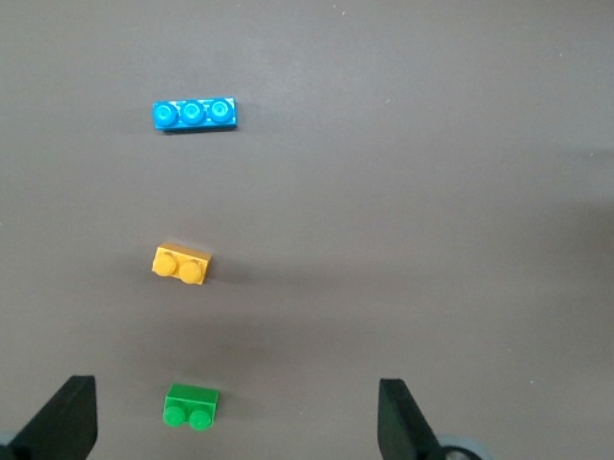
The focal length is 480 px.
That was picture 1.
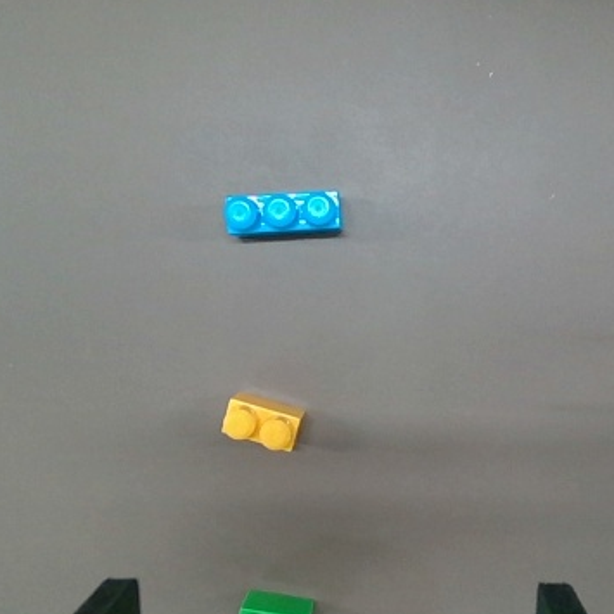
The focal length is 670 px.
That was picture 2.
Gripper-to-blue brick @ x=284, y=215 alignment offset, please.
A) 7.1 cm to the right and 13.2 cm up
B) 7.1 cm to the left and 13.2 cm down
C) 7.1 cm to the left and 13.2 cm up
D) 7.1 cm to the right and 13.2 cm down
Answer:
C)
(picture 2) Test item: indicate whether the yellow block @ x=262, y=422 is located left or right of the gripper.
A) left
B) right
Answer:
A)
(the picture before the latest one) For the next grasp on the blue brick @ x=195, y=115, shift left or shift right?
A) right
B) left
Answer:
B)
